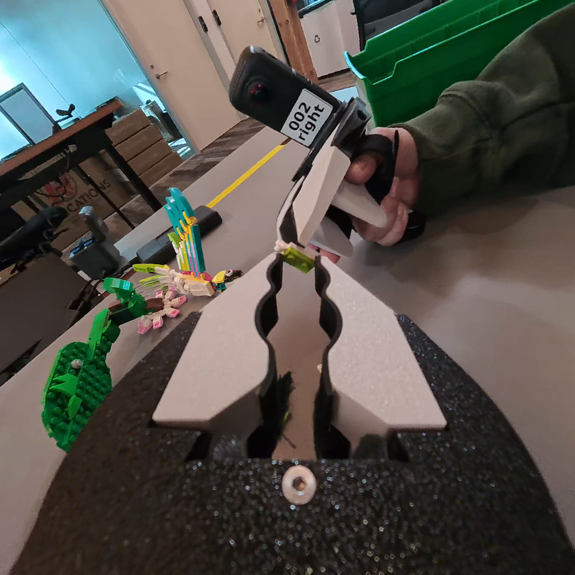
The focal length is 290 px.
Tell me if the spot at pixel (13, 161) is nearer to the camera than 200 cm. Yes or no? Yes.
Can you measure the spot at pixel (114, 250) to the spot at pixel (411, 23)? Just about 56.9 cm.
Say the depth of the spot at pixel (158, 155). About 368.2 cm from the camera.
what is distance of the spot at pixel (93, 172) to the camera Looks like 341.8 cm.
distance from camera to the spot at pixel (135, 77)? I'd estimate 336.2 cm.
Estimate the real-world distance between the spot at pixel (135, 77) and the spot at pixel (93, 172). They're about 120.1 cm apart.
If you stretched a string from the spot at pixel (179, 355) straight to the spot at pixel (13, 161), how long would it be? Just about 164.5 cm.
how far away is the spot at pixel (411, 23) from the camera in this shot It's about 40.6 cm away.
